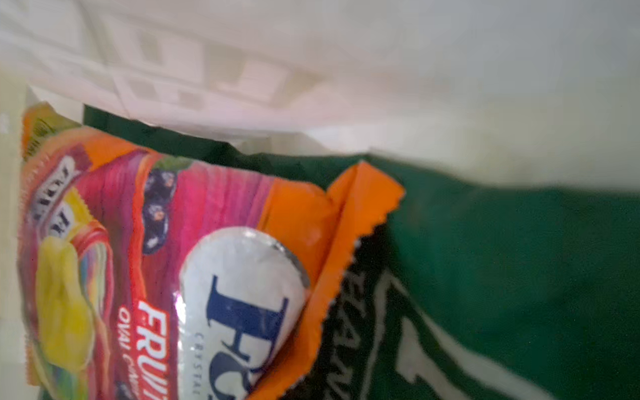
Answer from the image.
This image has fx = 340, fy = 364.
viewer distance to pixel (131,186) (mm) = 100
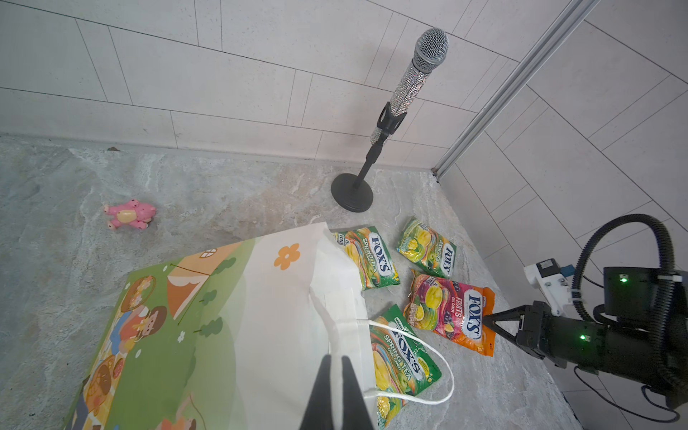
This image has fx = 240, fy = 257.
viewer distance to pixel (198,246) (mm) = 415
